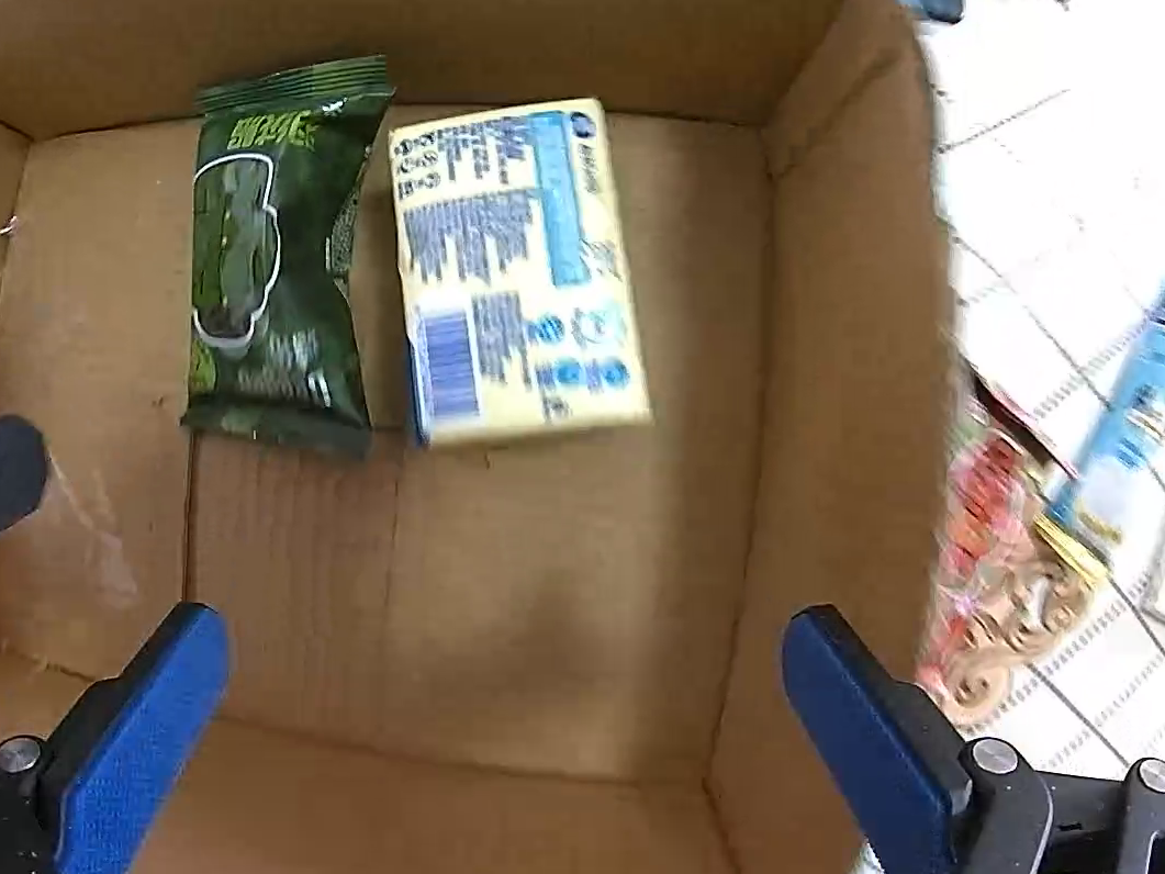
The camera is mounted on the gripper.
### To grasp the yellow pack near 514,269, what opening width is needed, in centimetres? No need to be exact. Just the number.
6

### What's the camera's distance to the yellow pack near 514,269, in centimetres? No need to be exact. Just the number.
17

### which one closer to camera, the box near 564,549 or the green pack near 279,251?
green pack

